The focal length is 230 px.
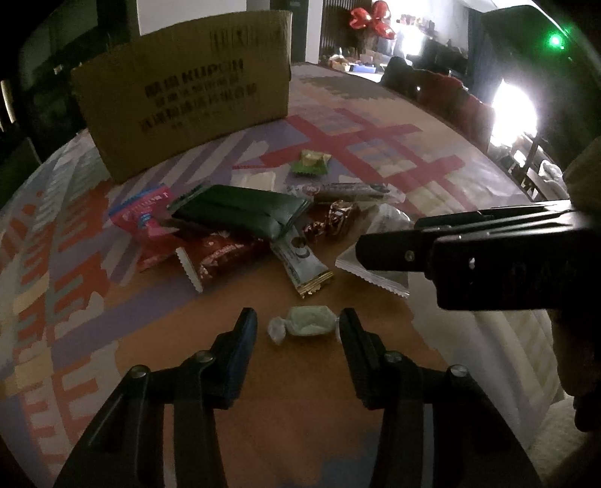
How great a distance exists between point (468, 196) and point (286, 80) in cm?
25.1

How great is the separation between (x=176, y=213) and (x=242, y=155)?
109 millimetres

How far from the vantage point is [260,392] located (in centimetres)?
10.7

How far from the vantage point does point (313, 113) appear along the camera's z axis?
281mm

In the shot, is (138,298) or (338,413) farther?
(138,298)

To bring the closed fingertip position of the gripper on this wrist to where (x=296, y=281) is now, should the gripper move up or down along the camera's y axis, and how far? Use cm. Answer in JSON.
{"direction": "up", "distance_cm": 1.9}

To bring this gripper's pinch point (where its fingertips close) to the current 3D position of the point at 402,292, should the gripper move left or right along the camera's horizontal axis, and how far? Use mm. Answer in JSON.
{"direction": "right", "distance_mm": 64}

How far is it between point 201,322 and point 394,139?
0.292 m

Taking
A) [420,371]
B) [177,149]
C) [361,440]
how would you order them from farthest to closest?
[177,149]
[361,440]
[420,371]

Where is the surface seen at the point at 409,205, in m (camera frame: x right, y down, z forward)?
(0.101, -0.045, 0.187)

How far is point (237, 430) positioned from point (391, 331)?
10.7 centimetres

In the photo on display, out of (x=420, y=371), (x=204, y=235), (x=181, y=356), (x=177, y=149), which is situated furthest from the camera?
(x=177, y=149)

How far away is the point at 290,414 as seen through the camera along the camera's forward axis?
0.332ft

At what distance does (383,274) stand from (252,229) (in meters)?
0.081

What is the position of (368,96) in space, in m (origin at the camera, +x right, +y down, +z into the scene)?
(0.134, -0.302, 0.349)

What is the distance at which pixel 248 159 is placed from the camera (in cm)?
21.2

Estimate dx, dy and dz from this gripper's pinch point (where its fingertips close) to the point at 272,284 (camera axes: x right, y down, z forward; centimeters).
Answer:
(-1.6, -1.7, 1.2)

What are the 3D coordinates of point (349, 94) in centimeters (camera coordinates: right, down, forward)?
(9.7, -30.2, 34.8)

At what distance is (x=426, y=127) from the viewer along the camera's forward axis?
0.973ft

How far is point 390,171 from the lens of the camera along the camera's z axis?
21.3 cm

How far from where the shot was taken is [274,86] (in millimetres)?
216

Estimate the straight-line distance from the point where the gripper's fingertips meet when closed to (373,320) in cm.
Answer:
4.6

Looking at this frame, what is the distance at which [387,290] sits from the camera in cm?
14.3

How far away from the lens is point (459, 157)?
255mm

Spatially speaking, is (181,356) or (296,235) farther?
(296,235)

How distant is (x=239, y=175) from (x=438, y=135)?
31.9 cm

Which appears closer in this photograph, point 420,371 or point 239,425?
point 420,371
